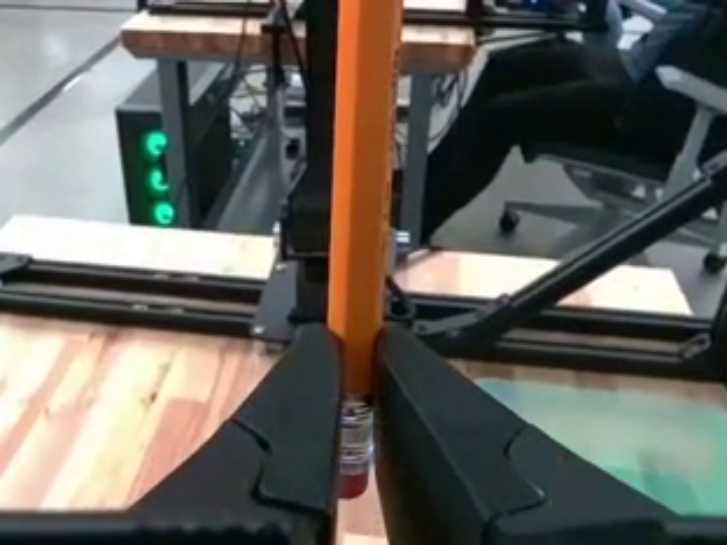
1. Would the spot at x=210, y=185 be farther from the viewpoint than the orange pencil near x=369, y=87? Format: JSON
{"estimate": true}
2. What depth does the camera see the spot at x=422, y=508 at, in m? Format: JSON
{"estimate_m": 0.078}
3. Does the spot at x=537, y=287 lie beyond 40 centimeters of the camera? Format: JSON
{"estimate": true}
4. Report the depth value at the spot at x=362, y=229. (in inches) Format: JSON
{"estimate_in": 3.8}
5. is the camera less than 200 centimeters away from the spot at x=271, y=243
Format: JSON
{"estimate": true}
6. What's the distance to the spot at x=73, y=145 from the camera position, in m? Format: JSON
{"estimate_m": 3.170}
